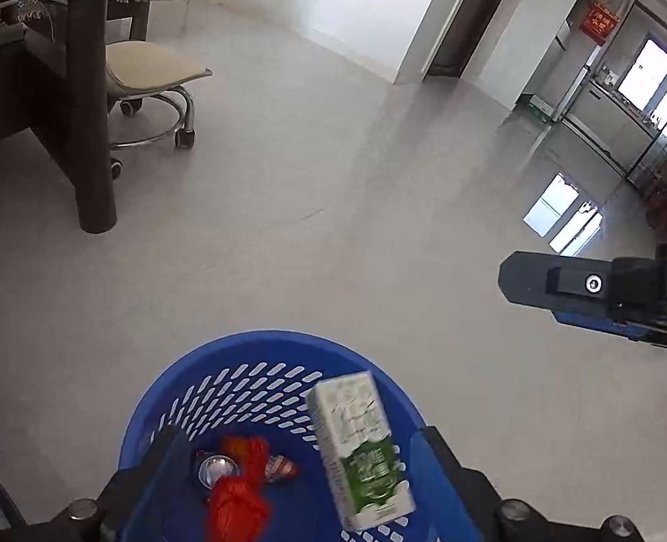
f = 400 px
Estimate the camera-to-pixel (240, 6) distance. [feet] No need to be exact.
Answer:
7 ft.
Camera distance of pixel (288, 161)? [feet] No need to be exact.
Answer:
3 ft.
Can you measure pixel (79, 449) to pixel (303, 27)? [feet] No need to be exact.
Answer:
7 ft.
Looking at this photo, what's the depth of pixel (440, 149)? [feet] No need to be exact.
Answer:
5 ft.
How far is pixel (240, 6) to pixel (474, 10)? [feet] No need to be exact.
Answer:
5 ft.
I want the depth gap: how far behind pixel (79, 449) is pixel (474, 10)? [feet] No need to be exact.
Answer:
6 ft.
